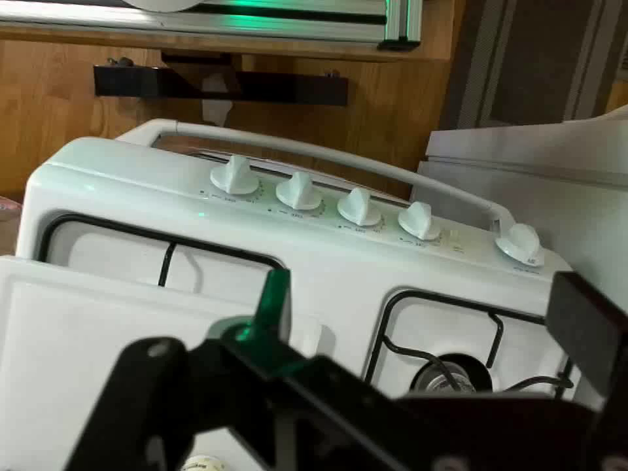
[INFO] point (391, 368) z-depth: 521mm
[INFO] true distance point (416, 371) to point (133, 92): 953mm
[INFO] depth to point (199, 359): 113mm
